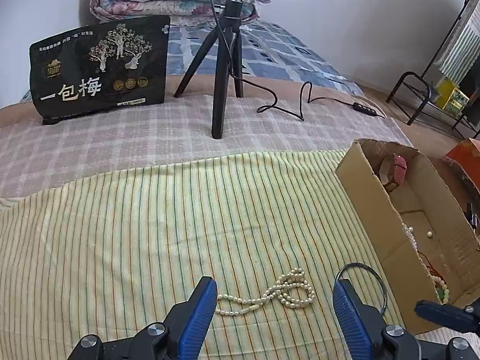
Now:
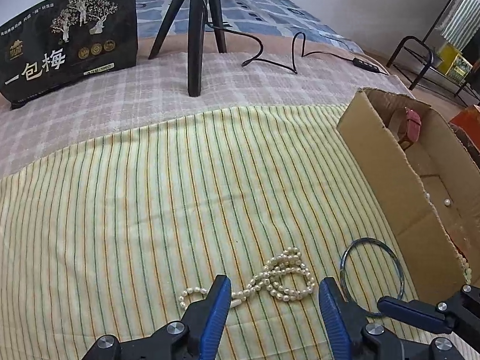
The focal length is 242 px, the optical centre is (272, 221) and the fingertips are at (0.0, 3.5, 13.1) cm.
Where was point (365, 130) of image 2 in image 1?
[358, 176]
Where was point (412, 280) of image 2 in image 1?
[394, 297]
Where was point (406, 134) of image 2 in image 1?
[393, 176]
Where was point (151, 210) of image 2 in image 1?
[188, 234]
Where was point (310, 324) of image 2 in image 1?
[311, 327]
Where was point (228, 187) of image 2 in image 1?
[248, 219]
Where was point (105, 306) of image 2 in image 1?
[148, 307]
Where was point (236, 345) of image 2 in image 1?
[253, 339]
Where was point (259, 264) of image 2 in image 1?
[272, 279]
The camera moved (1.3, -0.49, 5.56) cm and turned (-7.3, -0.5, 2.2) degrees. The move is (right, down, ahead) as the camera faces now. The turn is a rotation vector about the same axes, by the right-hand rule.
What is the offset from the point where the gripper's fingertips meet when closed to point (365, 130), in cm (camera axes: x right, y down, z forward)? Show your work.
In image 1: (358, 176)
Lens distortion: too large to triangulate
Depth ≈ 22.0 cm
Right of the camera ≈ 9.3 cm
Down from the camera ≈ -9.2 cm
Offset = (right, down, depth) - fingertips = (9.3, -9.2, 22.0) - (0.0, 3.5, 13.1) = (9.3, -12.7, 8.9) cm
If I closed now, would that point be between the fingertips? no
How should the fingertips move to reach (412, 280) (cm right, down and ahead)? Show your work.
In image 1: (394, 297)
Lens distortion: too large to triangulate
Depth ≈ 20.0 cm
Right of the camera ≈ 13.4 cm
Down from the camera ≈ 5.7 cm
Offset = (right, down, depth) - fingertips = (13.4, 5.7, 20.0) - (0.0, 3.5, 13.1) = (13.4, 2.2, 6.9) cm
If I closed now, would that point be between the fingertips? no
